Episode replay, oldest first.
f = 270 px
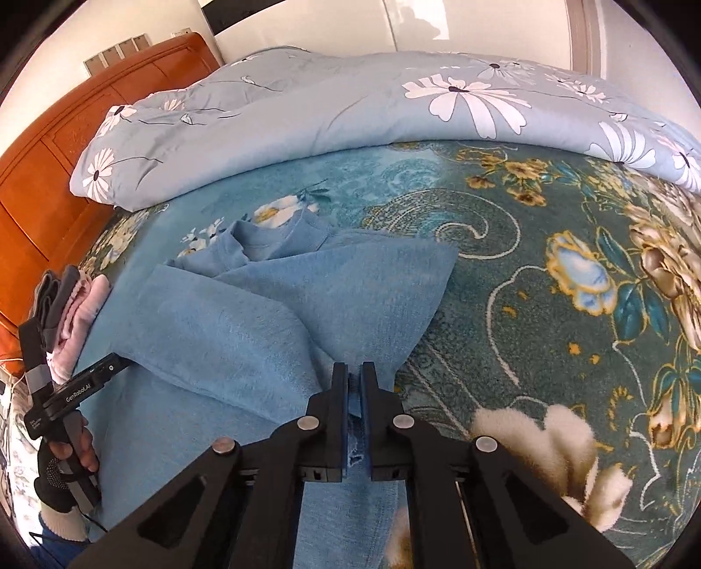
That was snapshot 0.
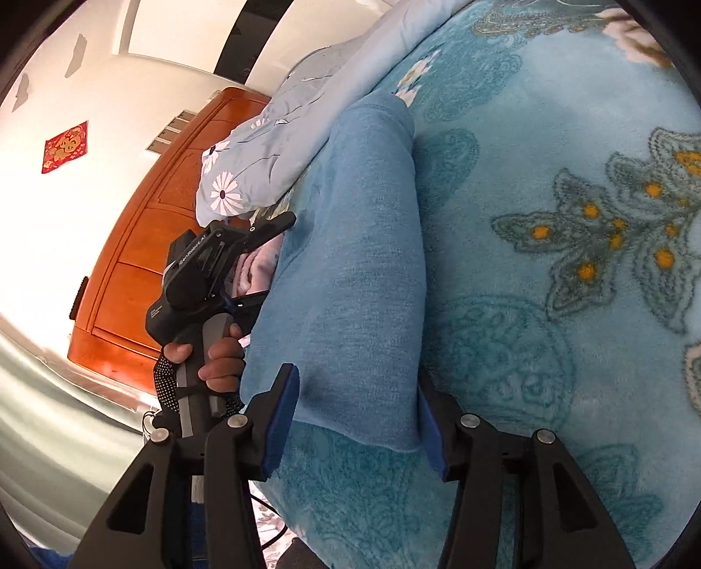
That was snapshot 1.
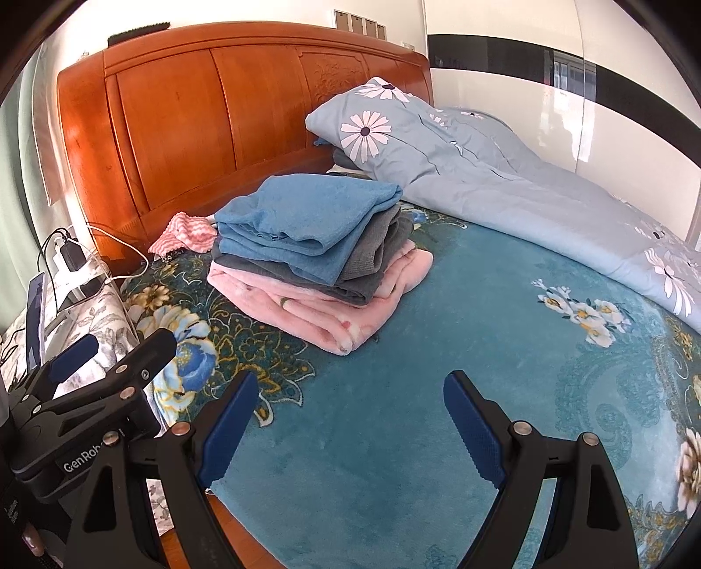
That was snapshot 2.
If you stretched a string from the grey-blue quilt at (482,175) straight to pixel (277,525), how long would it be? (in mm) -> The vector from the grey-blue quilt at (482,175) to pixel (277,525) has a length of 889mm.
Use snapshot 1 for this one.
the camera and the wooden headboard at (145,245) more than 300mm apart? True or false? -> true
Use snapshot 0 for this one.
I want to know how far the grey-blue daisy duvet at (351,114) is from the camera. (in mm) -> The camera sees the grey-blue daisy duvet at (351,114) at a depth of 314mm.
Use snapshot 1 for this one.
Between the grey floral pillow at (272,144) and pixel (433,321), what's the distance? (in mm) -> The distance from the grey floral pillow at (272,144) to pixel (433,321) is 859mm.
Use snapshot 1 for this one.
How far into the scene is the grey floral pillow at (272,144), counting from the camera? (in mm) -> The depth of the grey floral pillow at (272,144) is 745mm.
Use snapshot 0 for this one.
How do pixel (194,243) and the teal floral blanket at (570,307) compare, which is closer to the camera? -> Looking at pixel (194,243) and the teal floral blanket at (570,307), what sits nearer the lens is the teal floral blanket at (570,307).
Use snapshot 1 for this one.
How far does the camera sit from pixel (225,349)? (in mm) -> The camera is separated from pixel (225,349) by 208mm.
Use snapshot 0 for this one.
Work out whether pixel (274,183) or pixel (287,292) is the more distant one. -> Ranking pixel (274,183) and pixel (287,292) by depth, the farther comes out as pixel (274,183).
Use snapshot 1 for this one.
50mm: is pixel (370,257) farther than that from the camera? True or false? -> true
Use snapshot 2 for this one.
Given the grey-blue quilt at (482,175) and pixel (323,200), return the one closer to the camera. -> Of the grey-blue quilt at (482,175) and pixel (323,200), nearest the camera position is pixel (323,200).
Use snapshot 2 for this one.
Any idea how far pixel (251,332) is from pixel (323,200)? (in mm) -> The distance separating pixel (251,332) and pixel (323,200) is roughly 198mm.
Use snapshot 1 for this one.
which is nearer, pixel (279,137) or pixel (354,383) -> Between pixel (279,137) and pixel (354,383), the one more in the foreground is pixel (354,383).
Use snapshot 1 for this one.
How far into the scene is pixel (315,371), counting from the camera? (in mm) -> Pixel (315,371) is at a depth of 119mm.
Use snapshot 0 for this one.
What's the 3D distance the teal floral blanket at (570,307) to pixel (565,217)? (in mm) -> The segment joining the teal floral blanket at (570,307) and pixel (565,217) has a length of 108mm.
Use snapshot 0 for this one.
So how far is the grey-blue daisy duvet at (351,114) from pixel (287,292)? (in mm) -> The 3D distance between the grey-blue daisy duvet at (351,114) and pixel (287,292) comes to 283mm.
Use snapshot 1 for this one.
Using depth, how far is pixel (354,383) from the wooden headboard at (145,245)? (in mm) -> The actual distance between pixel (354,383) and the wooden headboard at (145,245) is close to 1074mm.
